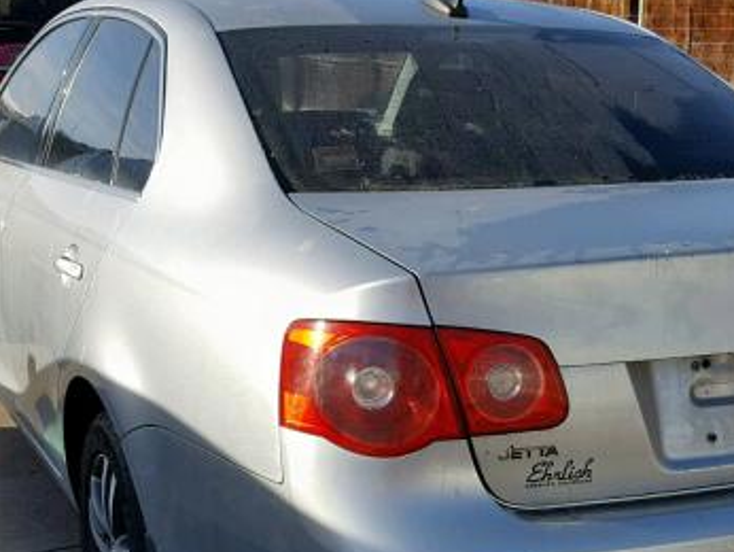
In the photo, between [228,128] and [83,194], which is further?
[83,194]

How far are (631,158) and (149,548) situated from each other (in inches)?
53.9

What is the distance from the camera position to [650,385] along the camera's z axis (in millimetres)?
2427

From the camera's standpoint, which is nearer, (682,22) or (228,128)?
(228,128)

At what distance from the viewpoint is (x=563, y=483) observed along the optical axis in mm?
2376

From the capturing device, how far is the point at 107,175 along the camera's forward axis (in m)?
3.59

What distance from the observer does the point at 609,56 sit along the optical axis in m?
3.64

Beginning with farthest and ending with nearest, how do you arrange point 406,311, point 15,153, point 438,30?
1. point 15,153
2. point 438,30
3. point 406,311

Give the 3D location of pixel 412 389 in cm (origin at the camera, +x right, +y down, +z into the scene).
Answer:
(8, 19, 234)

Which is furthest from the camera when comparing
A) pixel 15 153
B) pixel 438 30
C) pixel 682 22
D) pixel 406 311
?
pixel 682 22

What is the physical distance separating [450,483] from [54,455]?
1818mm

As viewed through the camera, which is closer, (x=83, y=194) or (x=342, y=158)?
(x=342, y=158)

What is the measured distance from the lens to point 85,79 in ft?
13.3

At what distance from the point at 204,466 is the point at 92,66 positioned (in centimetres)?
172

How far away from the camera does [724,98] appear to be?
3597mm

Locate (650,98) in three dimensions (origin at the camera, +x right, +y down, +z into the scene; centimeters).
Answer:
(70, -44, 346)

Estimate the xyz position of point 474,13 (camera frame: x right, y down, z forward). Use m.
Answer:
(0.29, -0.70, 3.76)

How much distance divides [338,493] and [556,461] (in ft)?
1.24

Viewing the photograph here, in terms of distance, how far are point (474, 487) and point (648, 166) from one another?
3.57ft

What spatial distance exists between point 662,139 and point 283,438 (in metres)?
1.33

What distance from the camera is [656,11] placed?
11.5 metres

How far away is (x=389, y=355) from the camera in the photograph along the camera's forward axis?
92.5 inches

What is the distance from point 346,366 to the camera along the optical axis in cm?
237
